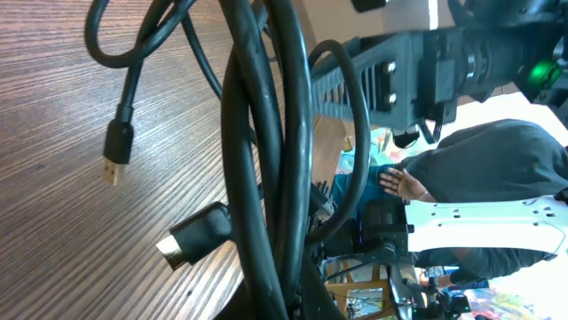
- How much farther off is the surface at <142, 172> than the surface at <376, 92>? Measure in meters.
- 0.034 m.
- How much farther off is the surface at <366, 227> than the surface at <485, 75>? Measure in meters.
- 0.205 m.
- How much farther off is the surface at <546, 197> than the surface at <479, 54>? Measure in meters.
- 0.169 m.
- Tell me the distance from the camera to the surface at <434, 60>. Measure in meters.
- 0.190 m.
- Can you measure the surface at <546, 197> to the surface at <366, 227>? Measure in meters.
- 0.239 m.
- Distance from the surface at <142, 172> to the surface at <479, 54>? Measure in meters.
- 0.279 m.
